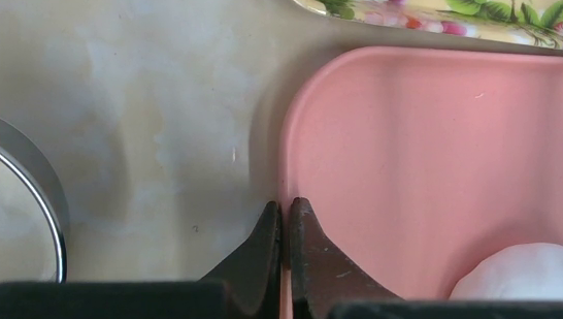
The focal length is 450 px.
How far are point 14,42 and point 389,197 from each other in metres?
0.13

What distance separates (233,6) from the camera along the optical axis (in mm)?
139

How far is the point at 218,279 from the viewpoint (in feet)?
0.28

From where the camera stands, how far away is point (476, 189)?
18.0cm

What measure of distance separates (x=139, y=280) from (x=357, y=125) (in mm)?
88

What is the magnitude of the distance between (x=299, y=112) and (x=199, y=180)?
0.04 meters

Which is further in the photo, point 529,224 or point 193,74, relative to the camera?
point 529,224

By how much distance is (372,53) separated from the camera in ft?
0.49

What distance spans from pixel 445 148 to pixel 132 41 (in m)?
0.12

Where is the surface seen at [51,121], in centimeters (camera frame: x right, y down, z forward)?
(-6.5, -1.1, 12.6)

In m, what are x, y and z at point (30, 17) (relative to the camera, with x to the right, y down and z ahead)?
(-0.068, -0.039, 0.120)

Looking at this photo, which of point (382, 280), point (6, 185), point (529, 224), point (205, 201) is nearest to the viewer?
point (6, 185)

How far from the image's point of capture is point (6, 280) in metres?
0.13

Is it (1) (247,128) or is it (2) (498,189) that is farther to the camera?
(2) (498,189)

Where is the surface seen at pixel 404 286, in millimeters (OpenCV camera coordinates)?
(48, 50, 175)

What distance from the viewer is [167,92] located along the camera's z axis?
0.446ft

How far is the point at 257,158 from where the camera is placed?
0.15m

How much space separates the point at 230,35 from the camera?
5.51 inches

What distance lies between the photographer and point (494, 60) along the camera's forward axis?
16.9cm

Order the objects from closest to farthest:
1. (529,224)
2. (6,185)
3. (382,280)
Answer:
(6,185)
(382,280)
(529,224)

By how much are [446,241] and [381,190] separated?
0.130ft

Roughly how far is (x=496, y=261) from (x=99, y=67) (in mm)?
165

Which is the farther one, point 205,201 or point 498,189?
point 498,189
